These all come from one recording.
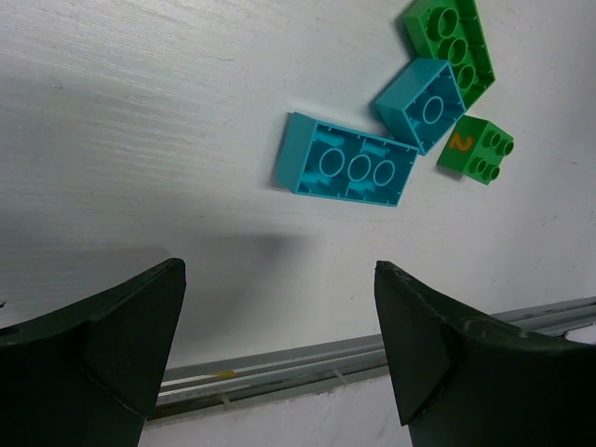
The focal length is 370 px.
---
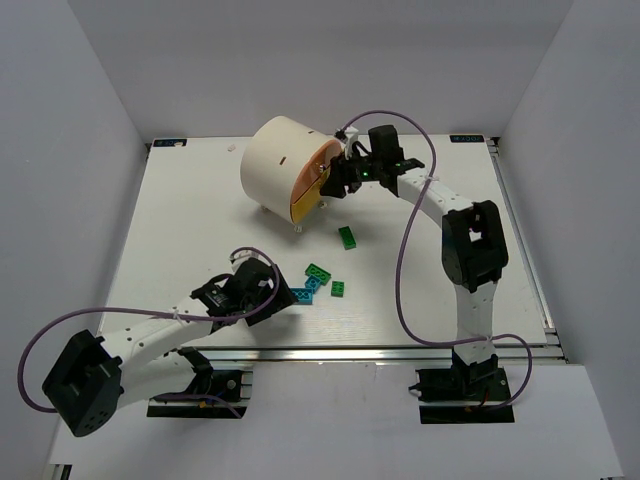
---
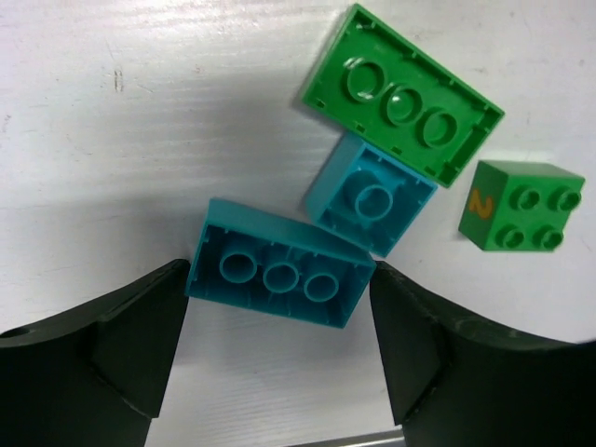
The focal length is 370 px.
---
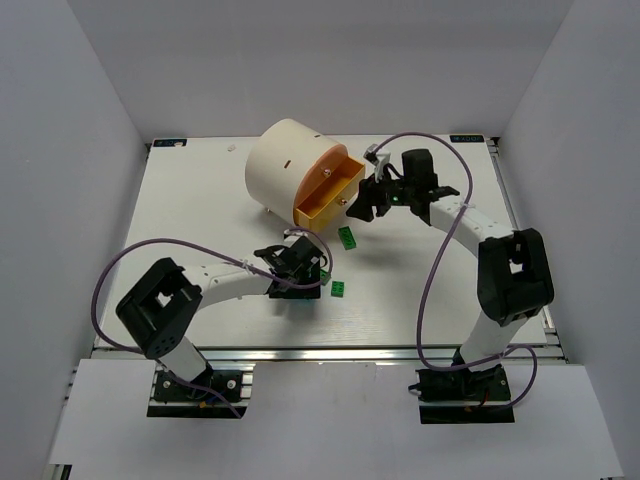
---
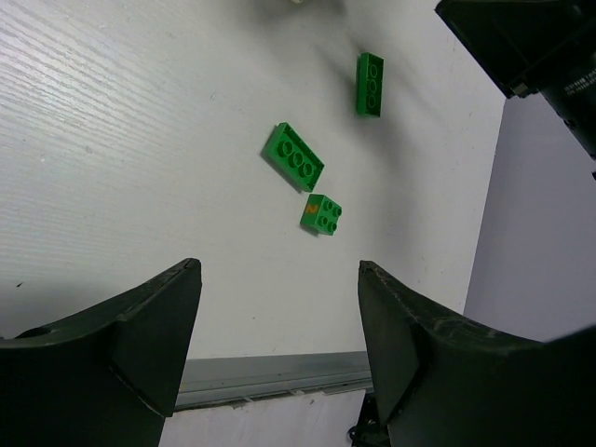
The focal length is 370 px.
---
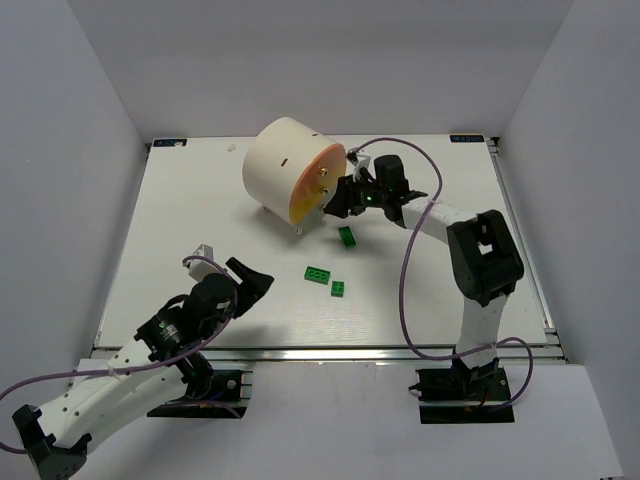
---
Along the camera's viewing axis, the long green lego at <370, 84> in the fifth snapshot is 15.6 in out.
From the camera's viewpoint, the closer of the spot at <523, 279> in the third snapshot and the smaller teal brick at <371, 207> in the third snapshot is the smaller teal brick at <371, 207> in the third snapshot.
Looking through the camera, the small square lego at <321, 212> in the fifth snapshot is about 13.9 in away.
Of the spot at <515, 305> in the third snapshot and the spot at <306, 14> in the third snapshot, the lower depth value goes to the spot at <306, 14> in the third snapshot.
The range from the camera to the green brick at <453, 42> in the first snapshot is 6.8 in.
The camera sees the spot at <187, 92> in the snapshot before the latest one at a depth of 10.3 in.
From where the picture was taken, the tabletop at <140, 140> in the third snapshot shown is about 5.0 in away.
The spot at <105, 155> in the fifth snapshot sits 9.0 in from the camera.
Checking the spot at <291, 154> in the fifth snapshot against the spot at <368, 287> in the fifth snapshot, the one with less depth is the spot at <368, 287> in the fifth snapshot.
